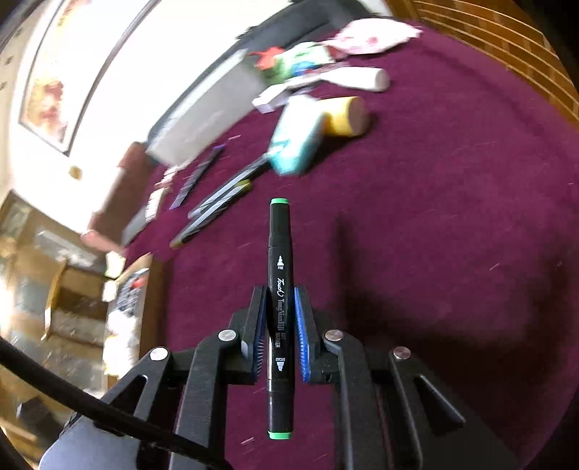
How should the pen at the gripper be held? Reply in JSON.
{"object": "pen", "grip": "close the jaws gently on both sides of the barrel", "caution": "avoid squeezing hard or pressing on the ends"}
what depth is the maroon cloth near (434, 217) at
0.119 m
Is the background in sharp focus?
No, the background is blurry, while the area near the gripper is sharper.
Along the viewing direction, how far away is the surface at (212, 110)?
0.363 m
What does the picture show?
A black gripper is positioned around a black pen with green ends above a maroon surface, with more pens and assorted small items farther back.
